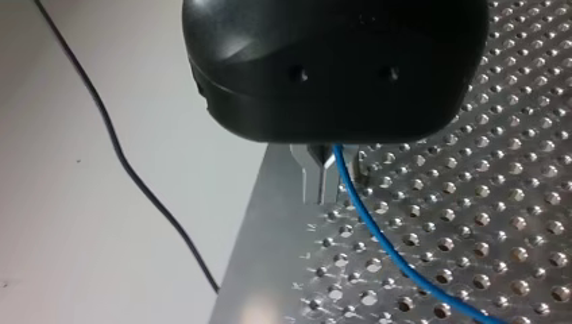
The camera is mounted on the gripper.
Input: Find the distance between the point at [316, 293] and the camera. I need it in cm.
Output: 24.9 cm.
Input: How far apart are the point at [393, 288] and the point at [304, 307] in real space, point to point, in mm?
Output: 54 mm.
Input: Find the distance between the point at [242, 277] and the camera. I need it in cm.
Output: 26.3 cm.
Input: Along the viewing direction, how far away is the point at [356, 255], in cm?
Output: 25.7 cm.
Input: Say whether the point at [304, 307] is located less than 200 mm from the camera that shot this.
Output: No.
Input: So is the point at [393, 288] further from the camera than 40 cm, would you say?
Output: No.
